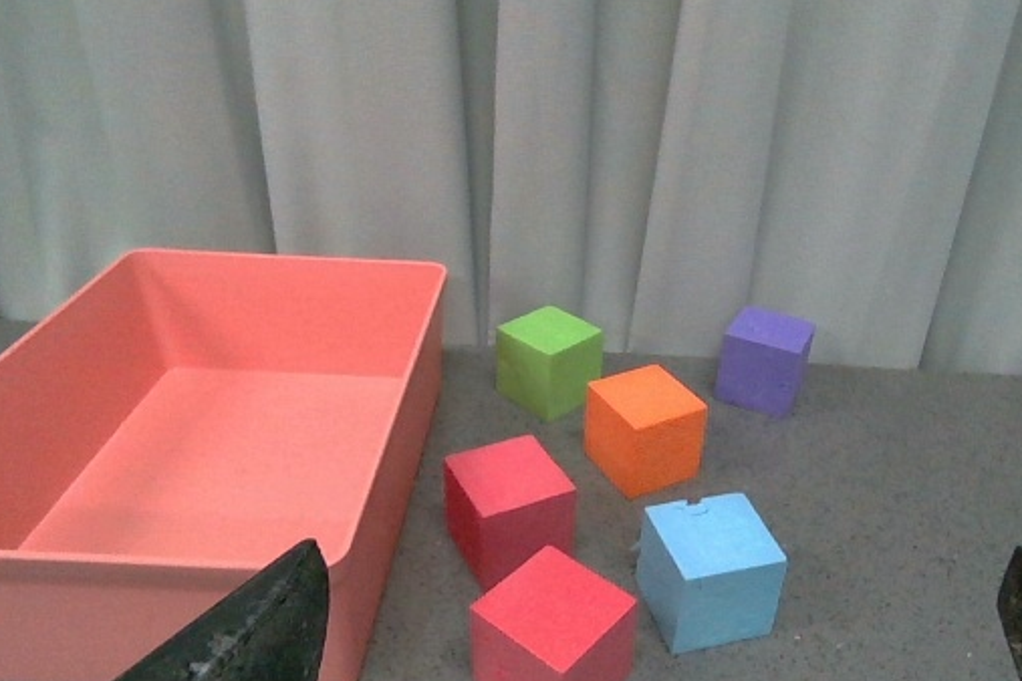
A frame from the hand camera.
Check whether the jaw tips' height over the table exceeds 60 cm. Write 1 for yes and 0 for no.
0

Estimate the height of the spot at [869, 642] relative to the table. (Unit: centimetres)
0.0 cm

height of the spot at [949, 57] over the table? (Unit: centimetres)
26.4 cm

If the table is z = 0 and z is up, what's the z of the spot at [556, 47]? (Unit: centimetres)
25.4 cm

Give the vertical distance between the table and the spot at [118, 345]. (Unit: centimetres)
5.5 cm

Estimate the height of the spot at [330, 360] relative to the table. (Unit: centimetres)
1.7 cm

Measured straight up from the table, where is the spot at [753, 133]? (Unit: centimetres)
20.0 cm

